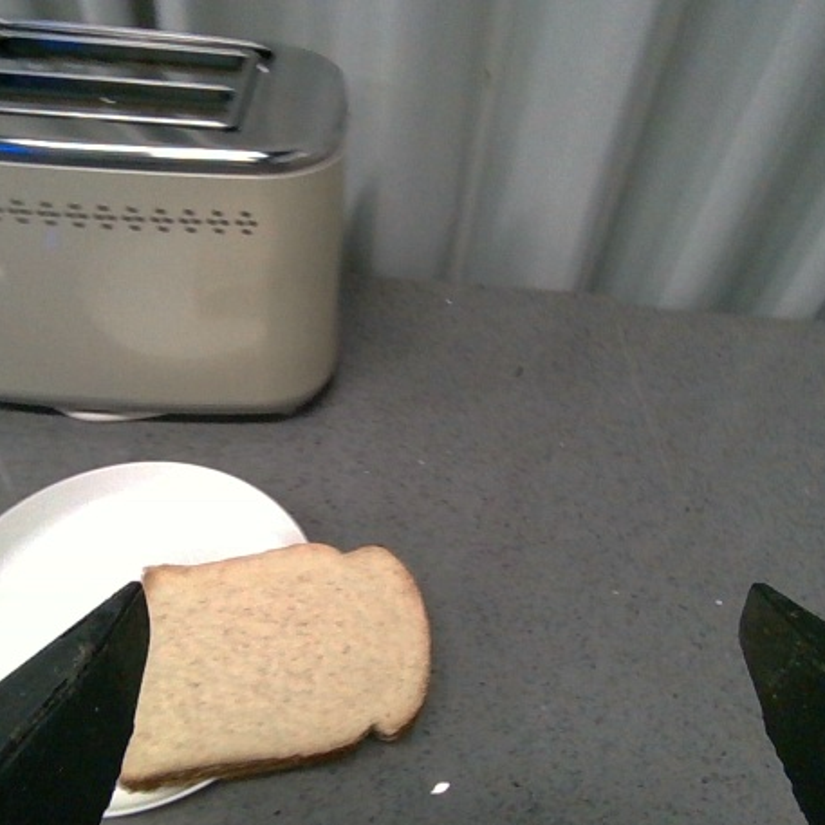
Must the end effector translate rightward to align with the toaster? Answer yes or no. no
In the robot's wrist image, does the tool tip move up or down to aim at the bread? down
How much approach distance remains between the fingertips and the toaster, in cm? 27.8
